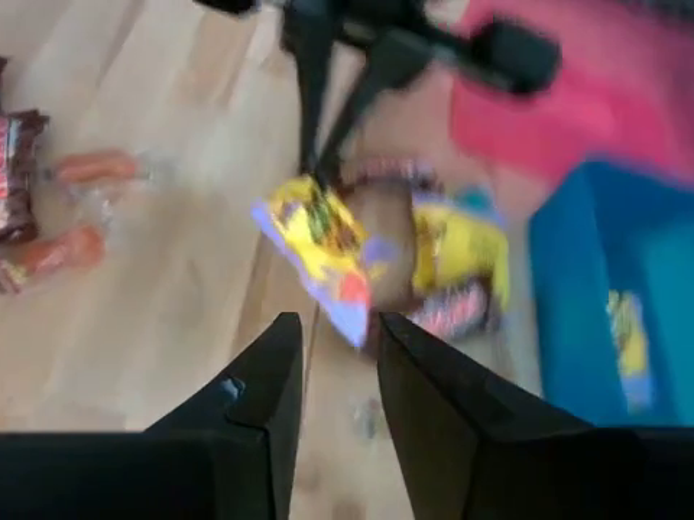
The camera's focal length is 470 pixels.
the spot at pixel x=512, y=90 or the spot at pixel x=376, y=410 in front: The spot at pixel x=512, y=90.
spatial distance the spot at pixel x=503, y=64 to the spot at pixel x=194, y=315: 20.2 cm.
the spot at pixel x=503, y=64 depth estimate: 22.1 cm.
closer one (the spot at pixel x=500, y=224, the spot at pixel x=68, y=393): The spot at pixel x=68, y=393.
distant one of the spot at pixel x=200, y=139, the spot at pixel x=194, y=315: The spot at pixel x=200, y=139.
